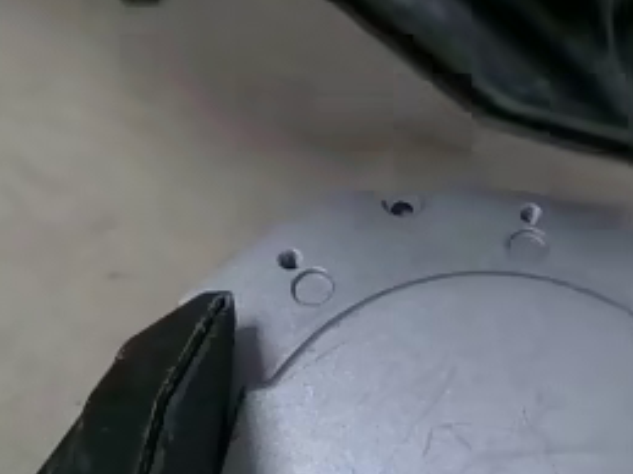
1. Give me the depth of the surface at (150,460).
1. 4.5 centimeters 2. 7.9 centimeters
2. 7.9 centimeters
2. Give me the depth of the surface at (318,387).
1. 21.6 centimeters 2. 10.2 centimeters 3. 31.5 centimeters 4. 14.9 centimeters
2. 10.2 centimeters
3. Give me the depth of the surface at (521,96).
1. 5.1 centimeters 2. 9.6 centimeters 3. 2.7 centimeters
2. 9.6 centimeters
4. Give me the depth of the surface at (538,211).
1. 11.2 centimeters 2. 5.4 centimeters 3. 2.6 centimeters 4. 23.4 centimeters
1. 11.2 centimeters
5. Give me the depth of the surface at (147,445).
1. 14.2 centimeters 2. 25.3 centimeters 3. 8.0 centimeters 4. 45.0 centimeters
3. 8.0 centimeters
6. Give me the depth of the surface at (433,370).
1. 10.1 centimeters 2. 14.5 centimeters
1. 10.1 centimeters
